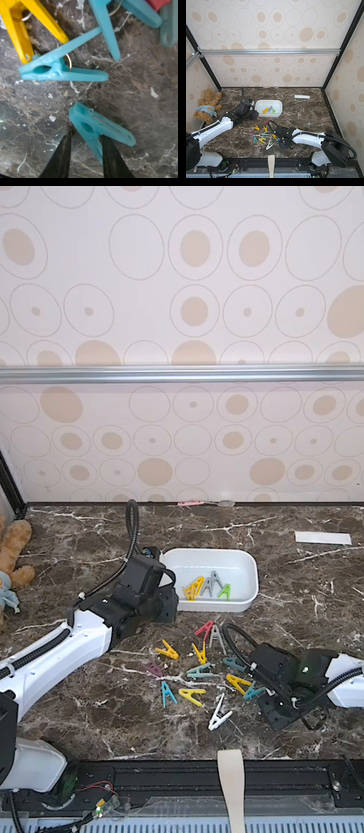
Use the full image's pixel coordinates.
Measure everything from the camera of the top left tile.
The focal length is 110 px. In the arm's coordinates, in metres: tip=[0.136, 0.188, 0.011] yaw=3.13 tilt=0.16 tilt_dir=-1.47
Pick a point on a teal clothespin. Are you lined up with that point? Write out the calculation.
Teal clothespin: at (100, 130)
Where the gripper would land: (86, 140)
Offset right in the picture ≈ 0.010 m
Offset up in the picture ≈ 0.019 m
Picture right, in the arm's axes = (cos(yaw), sin(yaw)) = (cos(3.13), sin(3.13)) = (-1.000, 0.012)
Picture up, in the arm's axes = (-sin(yaw), cos(yaw)) = (-0.012, -1.000)
Move = offset right · picture right + offset up · picture up = 0.010 · (-1.000, 0.012) + 0.019 · (-0.012, -1.000) = (-0.010, -0.019) m
Goal = tip + move = (0.136, 0.188) + (-0.010, -0.019) = (0.126, 0.169) m
Distance to move = √((-0.010)² + (-0.019)²) = 0.021 m
Lined up (within 0.02 m)? 0.021 ≥ 0.02, so no
